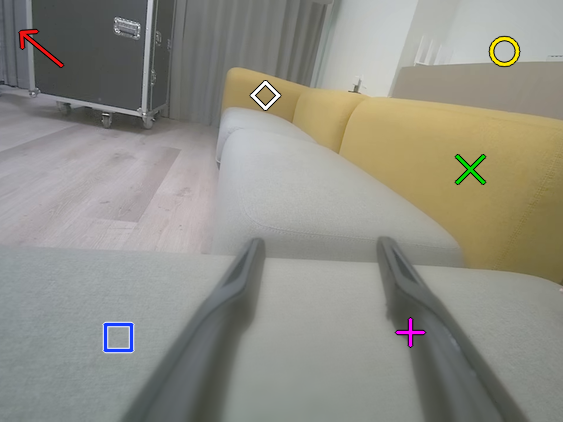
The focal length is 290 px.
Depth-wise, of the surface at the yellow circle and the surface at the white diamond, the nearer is the surface at the yellow circle.
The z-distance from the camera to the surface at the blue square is 0.7 ft.
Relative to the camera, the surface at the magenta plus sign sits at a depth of 0.2 ft.
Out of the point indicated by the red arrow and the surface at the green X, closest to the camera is the surface at the green X.
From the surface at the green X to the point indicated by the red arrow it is 12.6 ft.
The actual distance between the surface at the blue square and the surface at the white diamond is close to 8.6 ft.
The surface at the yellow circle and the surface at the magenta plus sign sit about 5.8 ft from each other.
